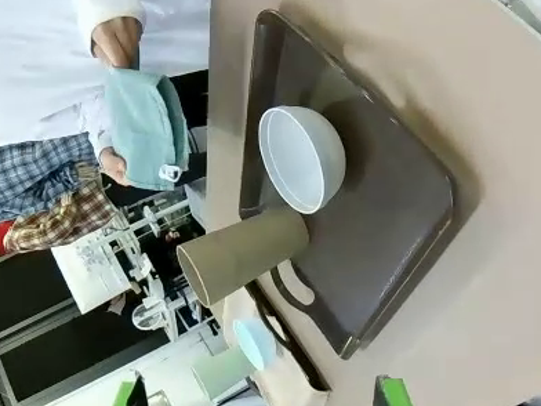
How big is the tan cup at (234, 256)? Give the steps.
Real span ~ 17.1 cm
Edges: (187, 280), (303, 222)
Span in the image = sqrt((303 - 187)**2 + (280 - 222)**2) = 130 px
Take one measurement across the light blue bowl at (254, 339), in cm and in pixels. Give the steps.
Real span ~ 10.1 cm
Edges: (242, 319), (271, 363)
Span in the image = sqrt((271 - 242)**2 + (363 - 319)**2) = 53 px
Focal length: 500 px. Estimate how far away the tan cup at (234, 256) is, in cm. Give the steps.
Depth = focal length * real span / span in the image = 500 * 17.1 / 130 = 65.8 cm
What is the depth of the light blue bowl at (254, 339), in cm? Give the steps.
Depth = focal length * real span / span in the image = 500 * 10.1 / 53 = 95.3 cm
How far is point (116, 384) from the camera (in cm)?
463.6
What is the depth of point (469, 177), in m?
0.370
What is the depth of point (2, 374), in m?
4.485
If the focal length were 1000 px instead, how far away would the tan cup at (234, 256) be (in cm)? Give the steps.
Depth = focal length * real span / span in the image = 1000 * 17.1 / 130 = 131.5 cm
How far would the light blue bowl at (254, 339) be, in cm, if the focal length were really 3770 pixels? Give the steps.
Depth = focal length * real span / span in the image = 3770 * 10.1 / 53 = 718.4 cm
